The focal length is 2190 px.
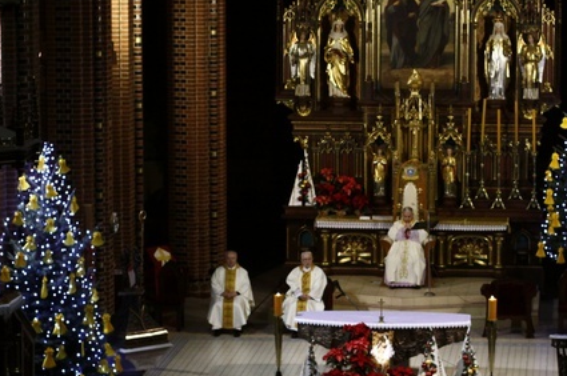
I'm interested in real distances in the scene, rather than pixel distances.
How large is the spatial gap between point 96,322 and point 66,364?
2.06 ft

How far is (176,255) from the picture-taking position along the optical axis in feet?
107

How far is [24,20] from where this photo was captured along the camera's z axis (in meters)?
24.2

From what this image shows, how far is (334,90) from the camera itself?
33.6 metres

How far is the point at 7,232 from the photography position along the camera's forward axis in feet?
77.0

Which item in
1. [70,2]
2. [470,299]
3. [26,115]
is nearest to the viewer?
[26,115]

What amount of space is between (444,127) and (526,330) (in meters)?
5.17

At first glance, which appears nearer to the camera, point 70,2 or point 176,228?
point 70,2

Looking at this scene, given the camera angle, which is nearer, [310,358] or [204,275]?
[310,358]

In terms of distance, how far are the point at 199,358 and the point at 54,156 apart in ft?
13.4

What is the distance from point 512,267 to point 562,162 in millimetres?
2546

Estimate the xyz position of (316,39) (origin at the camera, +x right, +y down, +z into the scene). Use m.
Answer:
(0.51, -2.28, 33.60)

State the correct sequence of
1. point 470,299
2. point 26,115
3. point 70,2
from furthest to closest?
point 470,299, point 70,2, point 26,115

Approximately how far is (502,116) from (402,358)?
26.9 feet

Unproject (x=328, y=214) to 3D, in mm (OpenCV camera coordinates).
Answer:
(685, 393, 33090)

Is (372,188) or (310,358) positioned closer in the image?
(310,358)

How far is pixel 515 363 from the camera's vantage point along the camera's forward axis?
27861 millimetres

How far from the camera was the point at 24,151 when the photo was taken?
20600 mm

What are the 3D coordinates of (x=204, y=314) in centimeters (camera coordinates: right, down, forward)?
(-113, 181, 3153)

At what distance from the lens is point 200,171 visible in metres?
32.3

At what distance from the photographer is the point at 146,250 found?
1191 inches

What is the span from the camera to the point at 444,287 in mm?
31603

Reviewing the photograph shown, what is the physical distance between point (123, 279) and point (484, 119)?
7874mm
